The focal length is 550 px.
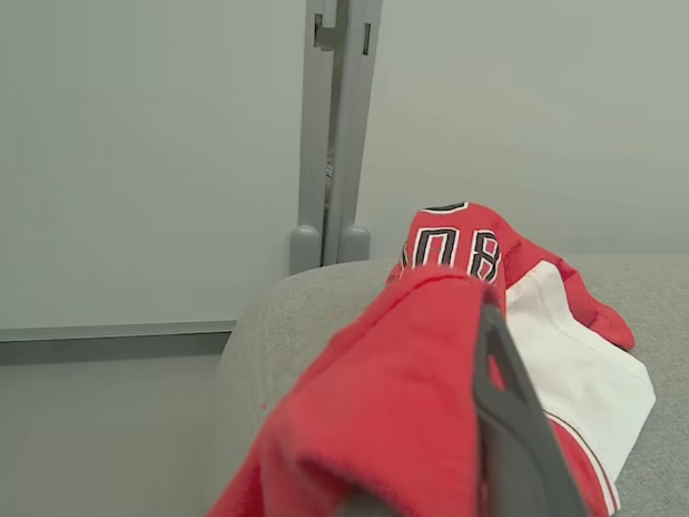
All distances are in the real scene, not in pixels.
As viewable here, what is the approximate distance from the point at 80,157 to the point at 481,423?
69.9cm

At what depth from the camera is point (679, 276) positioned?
512 mm

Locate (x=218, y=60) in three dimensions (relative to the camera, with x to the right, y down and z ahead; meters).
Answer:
(-0.137, -0.221, 0.651)

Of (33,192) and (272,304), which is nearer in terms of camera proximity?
(272,304)

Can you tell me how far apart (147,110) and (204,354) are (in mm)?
371

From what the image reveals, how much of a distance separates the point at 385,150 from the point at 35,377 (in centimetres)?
56.4

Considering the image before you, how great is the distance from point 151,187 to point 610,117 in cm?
62.5

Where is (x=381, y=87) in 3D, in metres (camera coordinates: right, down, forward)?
(0.047, -0.212, 0.688)

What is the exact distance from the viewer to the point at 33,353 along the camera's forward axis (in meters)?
0.85

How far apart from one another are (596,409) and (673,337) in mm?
149

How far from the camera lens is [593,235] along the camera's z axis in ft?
2.81

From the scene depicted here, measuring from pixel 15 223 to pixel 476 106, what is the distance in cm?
58.2

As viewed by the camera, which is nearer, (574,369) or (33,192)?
(574,369)

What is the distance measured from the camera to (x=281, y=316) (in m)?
0.46

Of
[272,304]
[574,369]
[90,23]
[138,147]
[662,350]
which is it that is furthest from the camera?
[138,147]

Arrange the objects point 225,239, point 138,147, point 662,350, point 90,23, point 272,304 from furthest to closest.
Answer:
point 225,239
point 138,147
point 90,23
point 272,304
point 662,350

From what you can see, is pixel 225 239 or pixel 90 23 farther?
pixel 225 239

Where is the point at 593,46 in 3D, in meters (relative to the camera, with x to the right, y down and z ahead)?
(0.328, -0.283, 0.686)

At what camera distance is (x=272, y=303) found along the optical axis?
0.47 m

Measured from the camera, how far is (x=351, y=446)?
0.07 meters

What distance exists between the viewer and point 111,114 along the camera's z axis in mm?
667

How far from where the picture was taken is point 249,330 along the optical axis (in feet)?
1.52

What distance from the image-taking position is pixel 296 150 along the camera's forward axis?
719 millimetres
